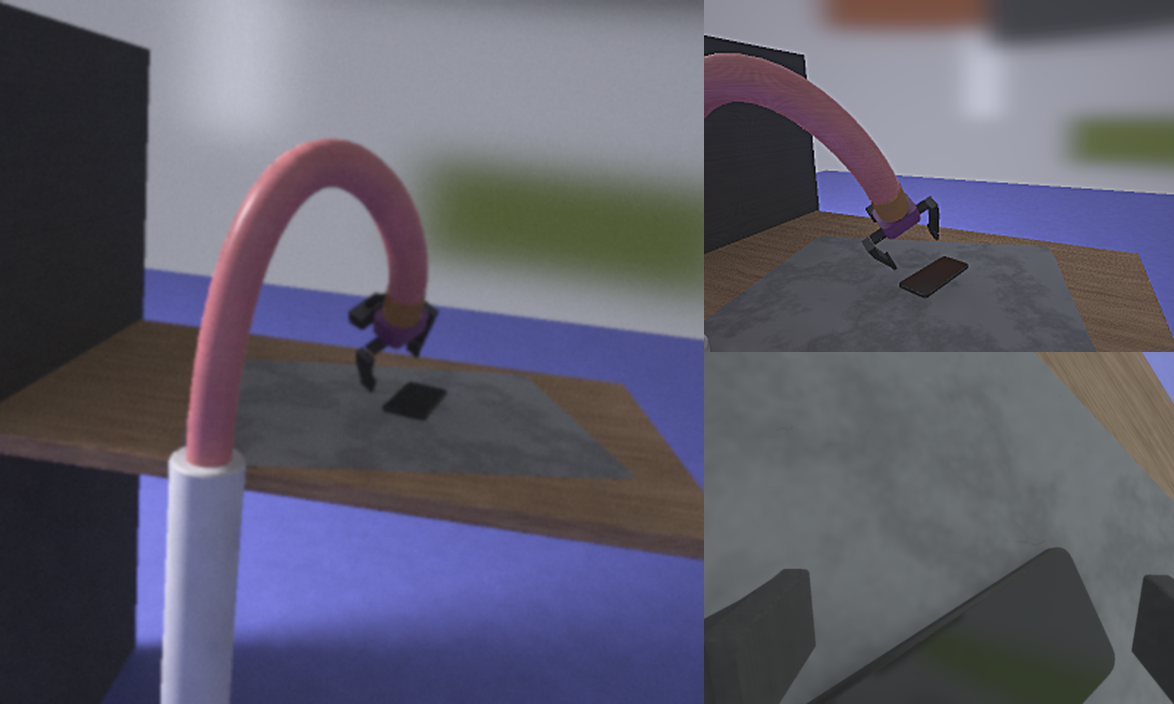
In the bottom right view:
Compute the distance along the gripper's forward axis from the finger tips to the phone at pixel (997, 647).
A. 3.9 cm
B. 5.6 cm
A

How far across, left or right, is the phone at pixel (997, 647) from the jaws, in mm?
Right 13 mm.

